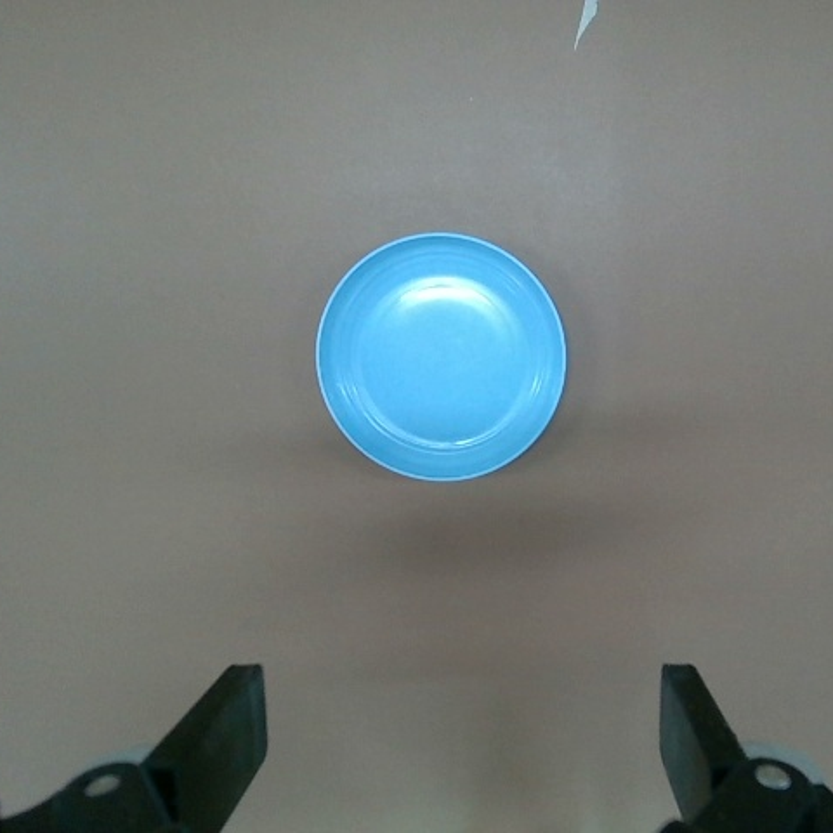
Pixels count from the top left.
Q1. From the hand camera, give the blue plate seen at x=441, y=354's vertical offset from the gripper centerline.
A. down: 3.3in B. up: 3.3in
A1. B.

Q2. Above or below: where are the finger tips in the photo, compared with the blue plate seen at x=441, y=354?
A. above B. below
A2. B.

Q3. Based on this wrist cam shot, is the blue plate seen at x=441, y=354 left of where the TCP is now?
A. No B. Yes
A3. B.

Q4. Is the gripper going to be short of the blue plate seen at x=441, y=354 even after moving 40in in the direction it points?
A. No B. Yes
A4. A.

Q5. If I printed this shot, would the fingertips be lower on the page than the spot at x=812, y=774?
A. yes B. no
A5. B.

